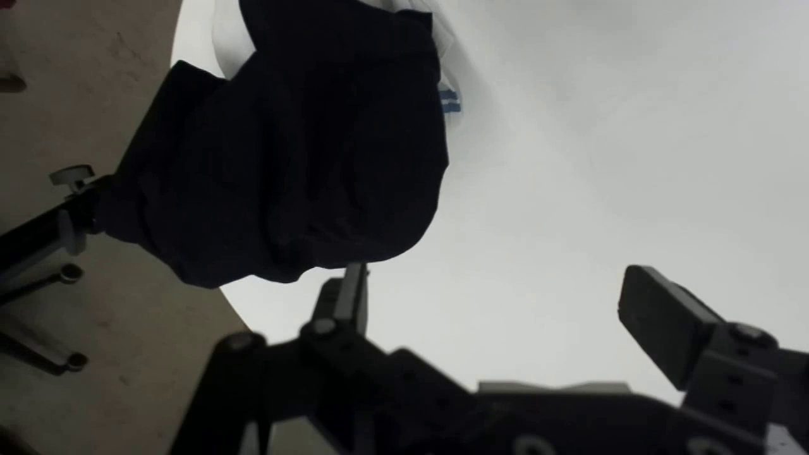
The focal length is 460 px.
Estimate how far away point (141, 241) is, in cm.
33.5
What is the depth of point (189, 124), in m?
0.297
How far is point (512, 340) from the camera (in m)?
0.668
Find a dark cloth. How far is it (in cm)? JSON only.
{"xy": [276, 179], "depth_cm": 29.3}
